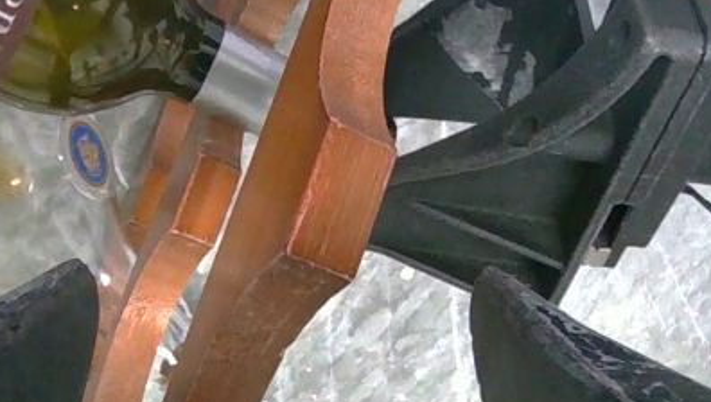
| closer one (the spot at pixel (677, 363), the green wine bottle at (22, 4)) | the green wine bottle at (22, 4) |
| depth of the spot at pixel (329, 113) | 14 cm |
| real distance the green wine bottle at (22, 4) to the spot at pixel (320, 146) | 7 cm |
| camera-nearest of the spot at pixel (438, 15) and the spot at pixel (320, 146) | the spot at pixel (320, 146) |
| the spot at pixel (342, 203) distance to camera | 14 cm |
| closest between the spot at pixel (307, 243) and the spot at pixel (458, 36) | the spot at pixel (307, 243) |
